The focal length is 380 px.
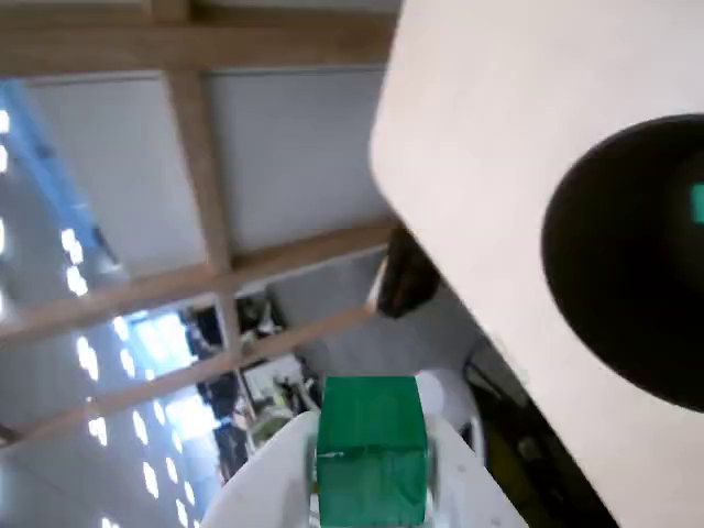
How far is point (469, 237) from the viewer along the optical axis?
0.300 metres

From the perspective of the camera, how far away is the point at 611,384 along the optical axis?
238 millimetres

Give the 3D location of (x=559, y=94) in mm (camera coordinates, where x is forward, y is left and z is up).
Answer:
(223, -139, 114)

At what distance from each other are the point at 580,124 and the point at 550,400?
0.186 meters

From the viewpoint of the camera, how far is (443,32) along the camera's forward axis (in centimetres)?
27.6

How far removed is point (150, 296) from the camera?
0.601m

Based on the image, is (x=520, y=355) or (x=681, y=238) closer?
(x=681, y=238)

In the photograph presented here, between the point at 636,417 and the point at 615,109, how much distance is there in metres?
0.179

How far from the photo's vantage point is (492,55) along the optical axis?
0.250 m

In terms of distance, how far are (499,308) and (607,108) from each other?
14.4 centimetres

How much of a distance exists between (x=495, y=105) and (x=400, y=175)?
0.103m

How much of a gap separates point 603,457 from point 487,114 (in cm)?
24.4

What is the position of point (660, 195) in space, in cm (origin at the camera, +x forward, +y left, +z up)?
(19.7, -17.7, 4.9)

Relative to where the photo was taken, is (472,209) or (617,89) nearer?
(617,89)

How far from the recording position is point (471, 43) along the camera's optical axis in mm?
260

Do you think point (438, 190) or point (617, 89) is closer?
point (617, 89)

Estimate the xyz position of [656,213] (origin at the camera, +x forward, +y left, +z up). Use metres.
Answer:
(0.201, -0.177, 0.040)

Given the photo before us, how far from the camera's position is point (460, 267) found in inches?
12.46

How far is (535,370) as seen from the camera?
28.3 cm

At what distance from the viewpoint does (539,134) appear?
238mm
